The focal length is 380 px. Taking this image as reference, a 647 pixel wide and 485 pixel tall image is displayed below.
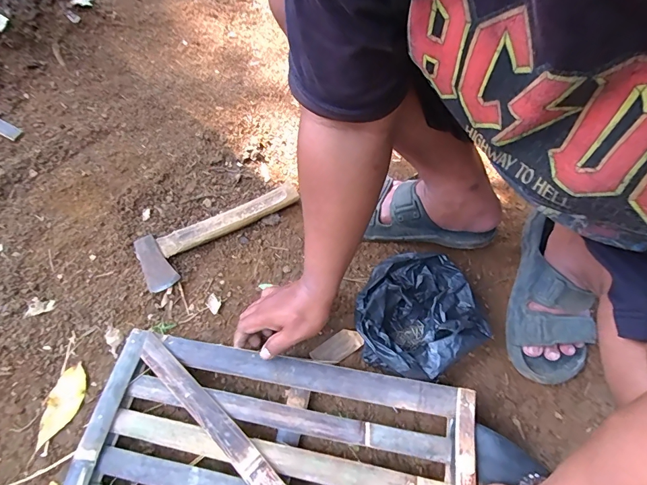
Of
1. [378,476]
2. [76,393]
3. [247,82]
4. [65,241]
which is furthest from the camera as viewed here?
[247,82]

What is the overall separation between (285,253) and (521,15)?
19.07 inches

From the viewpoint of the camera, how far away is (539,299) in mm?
556

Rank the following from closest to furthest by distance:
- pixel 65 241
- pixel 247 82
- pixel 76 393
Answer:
pixel 76 393, pixel 65 241, pixel 247 82

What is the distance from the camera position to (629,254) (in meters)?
0.289

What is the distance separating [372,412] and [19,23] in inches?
35.24

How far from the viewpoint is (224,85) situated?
75.6cm

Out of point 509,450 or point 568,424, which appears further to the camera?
point 568,424

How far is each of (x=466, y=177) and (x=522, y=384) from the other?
313mm

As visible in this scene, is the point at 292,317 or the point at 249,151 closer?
the point at 292,317

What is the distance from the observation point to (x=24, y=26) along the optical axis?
68.7 cm

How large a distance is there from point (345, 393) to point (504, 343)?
26.7 cm

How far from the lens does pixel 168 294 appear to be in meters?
0.567

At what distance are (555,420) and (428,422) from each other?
18.0cm

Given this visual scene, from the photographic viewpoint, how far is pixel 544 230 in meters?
0.588

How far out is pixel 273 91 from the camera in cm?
76.2

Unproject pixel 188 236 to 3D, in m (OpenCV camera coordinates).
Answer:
(-0.213, -0.010, 0.594)

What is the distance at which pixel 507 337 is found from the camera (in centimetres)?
57.0

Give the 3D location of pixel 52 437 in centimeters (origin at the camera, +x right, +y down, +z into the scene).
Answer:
(-34.4, 24.7, 47.8)

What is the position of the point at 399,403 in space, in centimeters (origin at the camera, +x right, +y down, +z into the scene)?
(9.6, 20.5, 47.8)

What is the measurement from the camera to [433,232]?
60.3 cm

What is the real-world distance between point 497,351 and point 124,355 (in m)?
0.535
